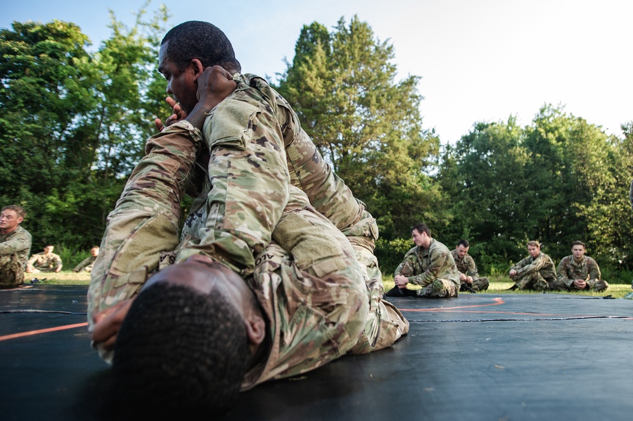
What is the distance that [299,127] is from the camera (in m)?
2.13

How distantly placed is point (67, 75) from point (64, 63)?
2.68 feet

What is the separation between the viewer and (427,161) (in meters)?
21.6

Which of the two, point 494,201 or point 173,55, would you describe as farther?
point 494,201

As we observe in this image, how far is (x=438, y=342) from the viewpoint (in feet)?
6.94

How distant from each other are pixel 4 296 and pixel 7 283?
1.49m

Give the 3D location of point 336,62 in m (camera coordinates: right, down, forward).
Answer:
(0.91, -6.84, 19.86)

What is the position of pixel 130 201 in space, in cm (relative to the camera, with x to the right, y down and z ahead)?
(-70, -4, 162)

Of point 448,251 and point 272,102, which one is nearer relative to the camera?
point 272,102

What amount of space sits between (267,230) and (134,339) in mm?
563

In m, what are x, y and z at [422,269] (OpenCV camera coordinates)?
(1.84, 1.03, 7.46)

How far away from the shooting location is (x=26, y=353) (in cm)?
182

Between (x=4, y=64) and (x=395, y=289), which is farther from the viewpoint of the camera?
(x=4, y=64)

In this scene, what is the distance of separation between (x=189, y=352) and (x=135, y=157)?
17.7 m

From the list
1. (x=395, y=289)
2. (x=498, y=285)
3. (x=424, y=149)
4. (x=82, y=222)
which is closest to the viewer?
(x=395, y=289)

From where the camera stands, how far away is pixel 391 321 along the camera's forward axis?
2.07m

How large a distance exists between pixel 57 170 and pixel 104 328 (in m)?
17.6

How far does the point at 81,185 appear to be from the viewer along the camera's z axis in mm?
15984

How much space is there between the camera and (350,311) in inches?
55.8

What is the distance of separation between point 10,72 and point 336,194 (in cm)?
2126

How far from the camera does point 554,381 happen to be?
55.7 inches

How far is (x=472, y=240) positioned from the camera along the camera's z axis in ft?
67.1

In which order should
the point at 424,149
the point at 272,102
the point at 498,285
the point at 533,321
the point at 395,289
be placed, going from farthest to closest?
the point at 424,149, the point at 498,285, the point at 395,289, the point at 533,321, the point at 272,102
